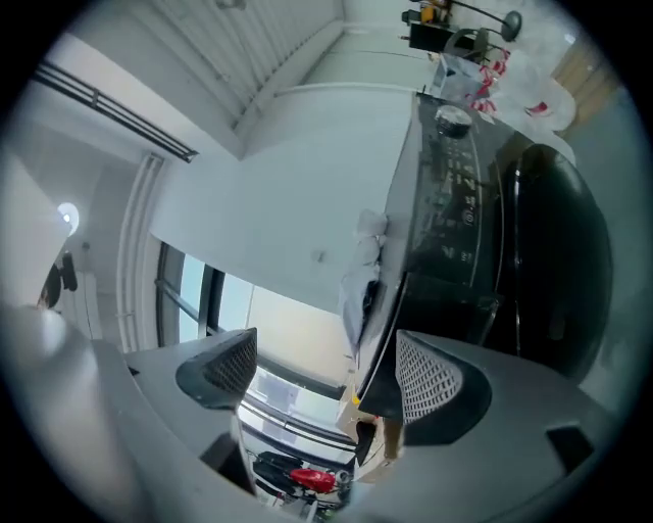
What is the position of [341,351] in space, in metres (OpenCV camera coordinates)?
(0.145, 0.898, 1.339)

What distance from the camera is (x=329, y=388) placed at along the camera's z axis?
1298 millimetres

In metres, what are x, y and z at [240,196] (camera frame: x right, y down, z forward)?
(-0.833, -0.597, 1.328)

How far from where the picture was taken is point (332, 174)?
114.4 centimetres

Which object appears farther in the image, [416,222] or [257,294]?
[257,294]

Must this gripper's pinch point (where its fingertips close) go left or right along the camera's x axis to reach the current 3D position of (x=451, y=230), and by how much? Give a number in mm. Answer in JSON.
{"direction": "right", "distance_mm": 165}

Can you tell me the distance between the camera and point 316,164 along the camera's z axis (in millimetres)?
1178

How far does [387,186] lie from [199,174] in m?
2.248

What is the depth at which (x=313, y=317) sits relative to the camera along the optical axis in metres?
1.414

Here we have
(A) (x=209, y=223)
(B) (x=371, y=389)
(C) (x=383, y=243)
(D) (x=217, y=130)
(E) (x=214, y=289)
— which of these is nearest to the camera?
(B) (x=371, y=389)

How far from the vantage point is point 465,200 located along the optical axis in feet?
0.516

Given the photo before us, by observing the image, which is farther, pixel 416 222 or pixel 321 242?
pixel 321 242

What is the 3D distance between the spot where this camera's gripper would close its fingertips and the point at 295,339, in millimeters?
1575

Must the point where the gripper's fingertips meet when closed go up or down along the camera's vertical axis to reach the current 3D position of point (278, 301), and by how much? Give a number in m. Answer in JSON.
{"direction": "down", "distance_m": 0.395}

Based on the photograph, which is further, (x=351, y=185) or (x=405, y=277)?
(x=351, y=185)

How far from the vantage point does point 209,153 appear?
124.0 cm

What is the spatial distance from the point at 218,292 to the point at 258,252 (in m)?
1.024

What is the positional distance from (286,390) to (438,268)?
2.034m

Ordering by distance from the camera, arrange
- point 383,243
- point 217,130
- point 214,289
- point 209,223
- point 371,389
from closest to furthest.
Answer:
1. point 371,389
2. point 383,243
3. point 217,130
4. point 209,223
5. point 214,289

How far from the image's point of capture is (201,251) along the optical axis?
1.407 m

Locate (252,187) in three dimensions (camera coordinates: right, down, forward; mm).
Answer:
(-695, -668, 1304)

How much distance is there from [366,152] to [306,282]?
1.146 m

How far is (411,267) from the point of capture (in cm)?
17.1

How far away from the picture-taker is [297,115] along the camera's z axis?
1.277 meters

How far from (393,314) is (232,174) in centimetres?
189.5

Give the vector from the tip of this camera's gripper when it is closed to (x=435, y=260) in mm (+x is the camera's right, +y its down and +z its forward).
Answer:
(139, -49, 57)

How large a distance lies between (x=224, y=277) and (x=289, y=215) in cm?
122.2
